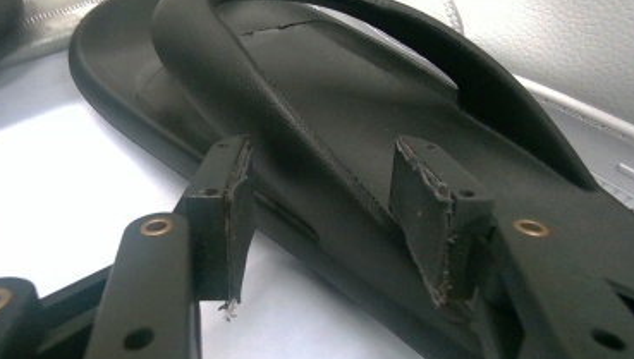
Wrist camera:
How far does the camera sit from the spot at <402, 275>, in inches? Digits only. 4
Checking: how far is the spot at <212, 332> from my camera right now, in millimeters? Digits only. 127
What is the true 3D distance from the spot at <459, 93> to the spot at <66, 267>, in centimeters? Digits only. 17
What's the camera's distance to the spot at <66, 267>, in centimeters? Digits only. 13
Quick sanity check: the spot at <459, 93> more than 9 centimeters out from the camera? Yes.
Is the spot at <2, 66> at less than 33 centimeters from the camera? Yes.
